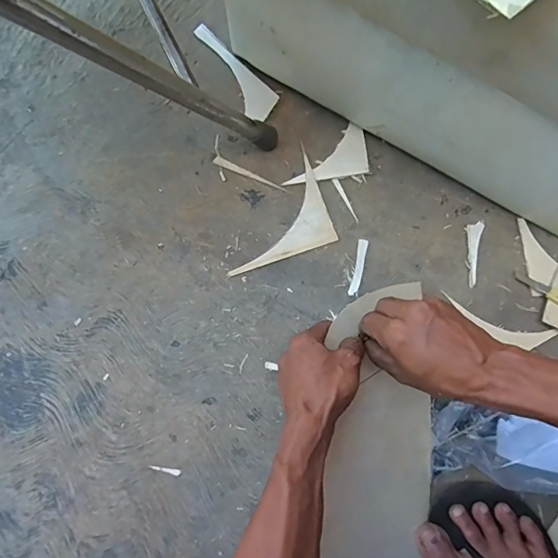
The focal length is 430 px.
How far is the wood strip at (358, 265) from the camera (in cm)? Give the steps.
Endpoints: (364, 239), (352, 296)
Physical size ≈ 7.3 cm
Size in pixels = √((364 − 352)² + (296 − 239)²) = 58 px
Depth = focal length × physical size / size in pixels = 430 × 7.3 / 58 = 54.1 cm
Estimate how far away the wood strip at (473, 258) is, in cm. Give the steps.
Endpoints: (479, 221), (469, 288)
Physical size ≈ 8.5 cm
Size in pixels = √((479 − 469)² + (288 − 221)²) = 68 px
Depth = focal length × physical size / size in pixels = 430 × 8.5 / 68 = 53.8 cm
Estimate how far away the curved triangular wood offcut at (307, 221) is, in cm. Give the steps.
Endpoints: (303, 145), (228, 276)
Physical size ≈ 19.1 cm
Size in pixels = √((303 − 228)² + (276 − 145)²) = 151 px
Depth = focal length × physical size / size in pixels = 430 × 19.1 / 151 = 54.4 cm
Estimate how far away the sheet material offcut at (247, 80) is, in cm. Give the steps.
Endpoints: (193, 31), (273, 108)
Physical size ≈ 15.0 cm
Size in pixels = √((273 − 193)² + (108 − 31)²) = 111 px
Depth = focal length × physical size / size in pixels = 430 × 15.0 / 111 = 58.1 cm
